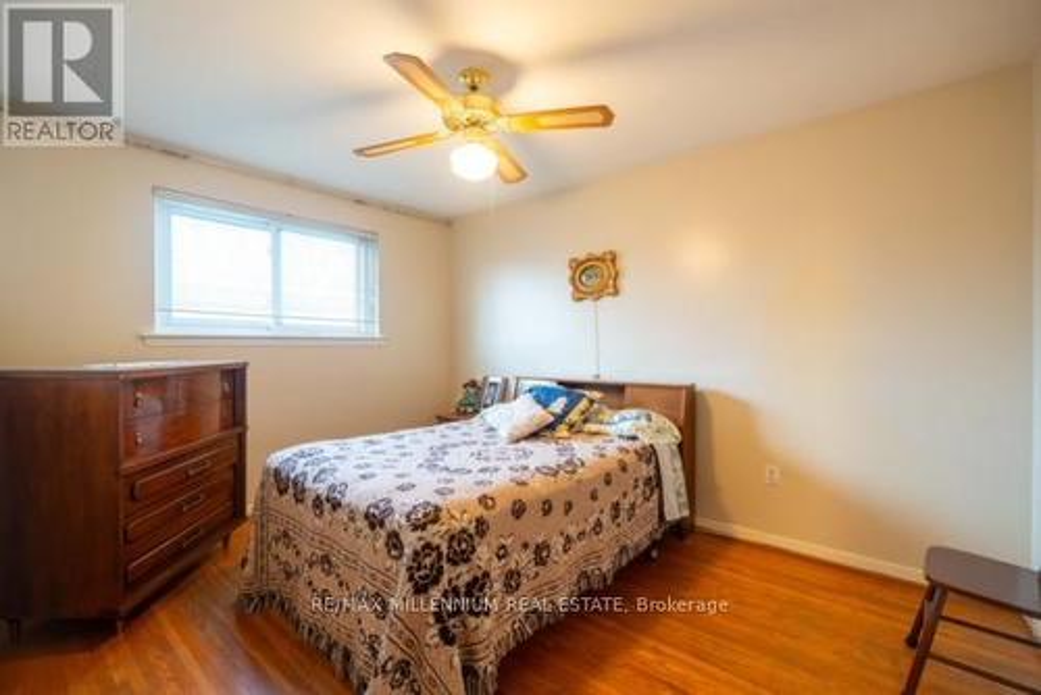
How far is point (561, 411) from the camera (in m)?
2.818
